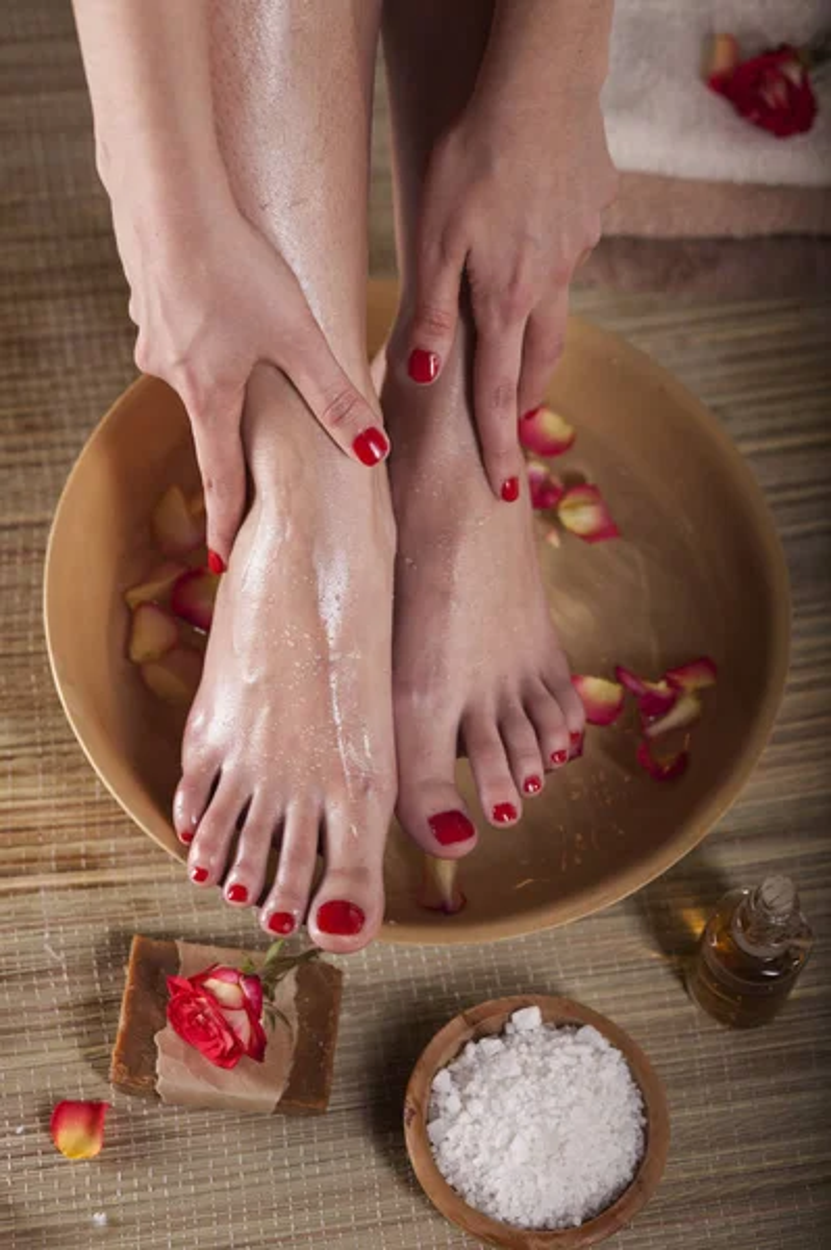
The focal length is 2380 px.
- To pick up the glass oil bottle, how wide is it across (centimetres)?
- Approx. 4.6 centimeters.
- How wide is the wooden bowl near [596, 609] from the gripper's point of view (centimetres)?
- Approx. 35.7 centimeters.
- Depth reading at the wooden bowl near [596, 609] (centimetres)?
- Approx. 118.6 centimeters.
